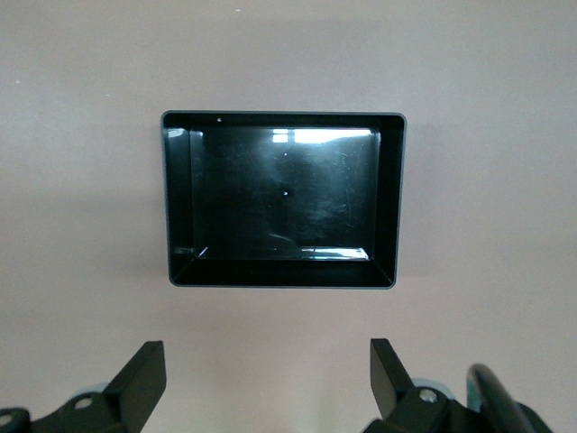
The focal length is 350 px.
Q1. I'm trying to figure out if the spot at 91,336 or the spot at 384,145 is closer to the camera. Which?
Options: the spot at 91,336 | the spot at 384,145
A1. the spot at 384,145

Q2. Camera-to-spot at 431,137 range?
Options: 55 centimeters | 31 centimeters | 17 centimeters
A2. 55 centimeters

Q3. Compare the depth of the spot at 389,164 and the spot at 169,334. Which is farther?
Options: the spot at 389,164 | the spot at 169,334
A3. the spot at 169,334

Q4. Camera-to-spot at 535,270 range?
Options: 59 centimeters | 100 centimeters | 35 centimeters
A4. 59 centimeters

